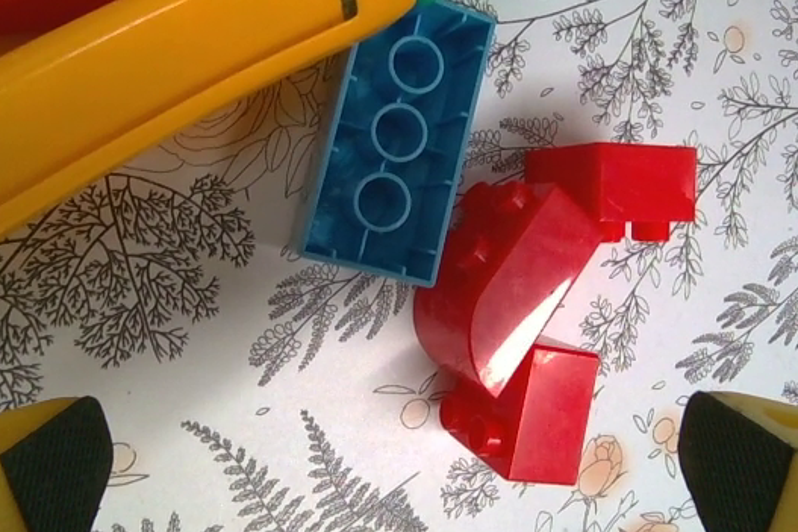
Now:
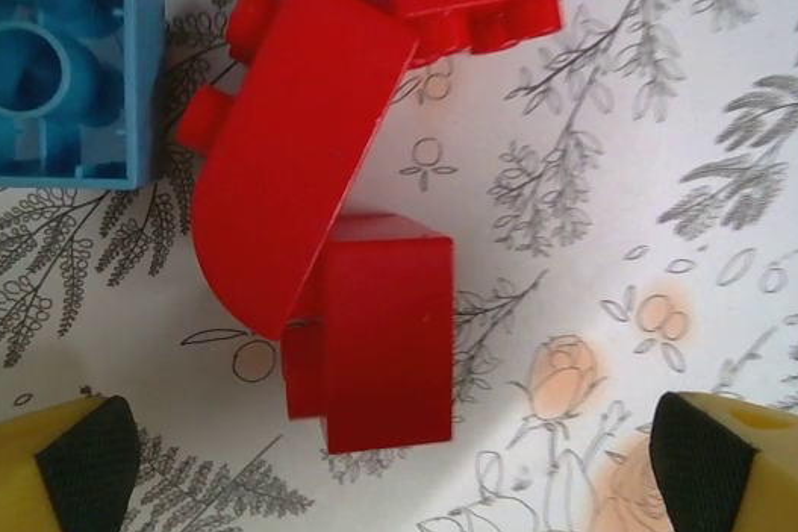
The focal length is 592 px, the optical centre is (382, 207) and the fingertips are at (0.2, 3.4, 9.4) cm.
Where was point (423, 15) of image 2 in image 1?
[609, 221]
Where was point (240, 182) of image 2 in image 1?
[500, 298]
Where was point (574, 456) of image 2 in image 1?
[598, 528]
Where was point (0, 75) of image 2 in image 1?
[365, 202]
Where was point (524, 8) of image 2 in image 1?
[652, 226]
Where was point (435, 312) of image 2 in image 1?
[581, 400]
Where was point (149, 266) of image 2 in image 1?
[367, 332]
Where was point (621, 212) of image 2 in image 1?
[654, 356]
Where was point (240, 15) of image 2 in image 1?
[512, 198]
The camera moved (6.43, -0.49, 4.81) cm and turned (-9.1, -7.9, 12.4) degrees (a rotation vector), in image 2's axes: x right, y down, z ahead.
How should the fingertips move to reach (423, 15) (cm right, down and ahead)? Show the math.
Same point in image 1: (609, 221)
Lens distortion: small
With the camera's turn undone = (609, 221) rotated by (9.1, 7.9, -12.4) degrees = (700, 62)
Shift in x = 700 - 423 = 277 px
Pixels from centre = 700 - 382 = 318 px
Depth = (focal length × move right - pixels from centre × move ahead) / shift = (592 × 6.43 - 318 × 4.81) / 277 = (3806.56 - 1529.58) / 277 = 2276.98 / 277 = 8.2 cm
Right of the camera = (x - centre x) × depth / focal length = (423 - 382) × 8.2 / 592 = 0.6 cm
Down from the camera = (y - centre y) × depth / focal length = (15 - 207) × 8.2 / 592 = -2.7 cm
Offset = (right, down, depth) - fingertips = (0.6, -2.7, 8.2) - (0.2, 3.4, 9.4) = (0.4, -6.1, -1.2) cm
Would closing now pinch that exact spot? no
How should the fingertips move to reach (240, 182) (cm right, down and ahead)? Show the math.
Same point in image 1: (500, 298)
Lens distortion: small
With the camera's turn undone = (500, 298) rotated by (9.1, 7.9, -12.4) degrees = (593, 168)
Shift in x = 593 - 240 = 353 px
Pixels from centre = 593 - 382 = 211 px
Depth = (focal length × move right - pixels from centre × move ahead) / shift = (592 × 6.43 - 211 × 4.81) / 353 = (3806.56 - 1014.91) / 353 = 2791.65 / 353 = 7.9 cm
Right of the camera = (x - centre x) × depth / focal length = (240 - 382) × 7.9 / 592 = -1.9 cm
Down from the camera = (y - centre y) × depth / focal length = (182 - 207) × 7.9 / 592 = -0.3 cm
Offset = (right, down, depth) - fingertips = (-1.9, -0.3, 7.9) - (0.2, 3.4, 9.4) = (-2.1, -3.7, -1.5) cm
Would closing now pinch that exact spot? no
